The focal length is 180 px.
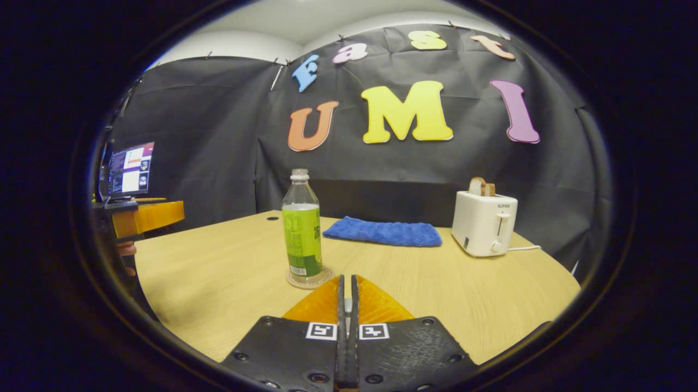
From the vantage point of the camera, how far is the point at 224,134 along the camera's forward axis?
829 mm

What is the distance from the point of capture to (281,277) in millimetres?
274

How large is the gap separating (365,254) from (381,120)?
59.4 cm

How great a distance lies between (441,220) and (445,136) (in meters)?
0.350

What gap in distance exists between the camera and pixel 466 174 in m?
0.501

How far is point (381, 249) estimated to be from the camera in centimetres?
43.2

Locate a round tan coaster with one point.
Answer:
(326, 277)

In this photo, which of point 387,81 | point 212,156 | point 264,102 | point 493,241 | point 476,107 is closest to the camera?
point 493,241

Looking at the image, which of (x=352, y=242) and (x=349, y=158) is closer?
(x=352, y=242)

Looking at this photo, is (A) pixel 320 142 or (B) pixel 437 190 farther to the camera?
(A) pixel 320 142

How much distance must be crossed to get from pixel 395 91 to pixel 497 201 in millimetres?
644

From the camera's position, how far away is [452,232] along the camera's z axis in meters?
0.502

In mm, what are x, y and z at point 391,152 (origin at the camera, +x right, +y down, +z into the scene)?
(160, -214, 641)

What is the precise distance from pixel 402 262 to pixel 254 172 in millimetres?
1064

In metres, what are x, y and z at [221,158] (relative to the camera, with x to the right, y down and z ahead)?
(-0.811, -0.301, 0.835)

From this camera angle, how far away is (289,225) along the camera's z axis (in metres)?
0.241

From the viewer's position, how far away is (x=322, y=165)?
78.3cm

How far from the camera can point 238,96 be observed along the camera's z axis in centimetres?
84.0
